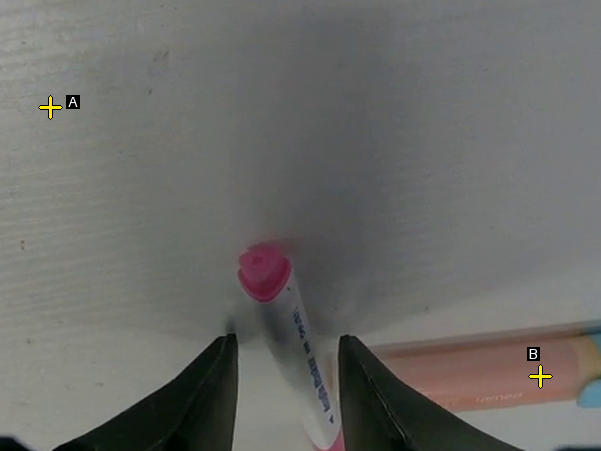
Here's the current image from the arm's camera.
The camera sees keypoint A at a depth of 9.8 cm.
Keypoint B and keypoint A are 14.9 cm apart.
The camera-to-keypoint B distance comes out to 15.9 cm.
